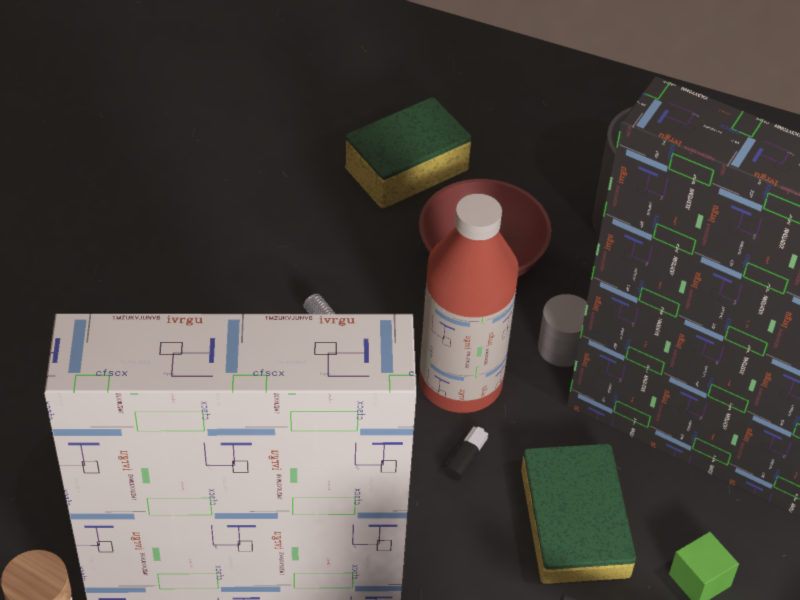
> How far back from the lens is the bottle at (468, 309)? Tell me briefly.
Around 1127 mm.
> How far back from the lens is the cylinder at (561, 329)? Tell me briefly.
Around 1218 mm.
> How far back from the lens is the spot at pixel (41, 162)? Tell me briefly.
Around 1365 mm.
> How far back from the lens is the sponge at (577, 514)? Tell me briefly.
Around 1133 mm.
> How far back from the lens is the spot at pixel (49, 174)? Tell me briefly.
Around 1356 mm.
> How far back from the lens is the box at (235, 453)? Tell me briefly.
Around 911 mm.
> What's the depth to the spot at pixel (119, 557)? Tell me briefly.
Around 989 mm.
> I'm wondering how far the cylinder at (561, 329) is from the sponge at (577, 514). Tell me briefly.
I'd say 151 mm.
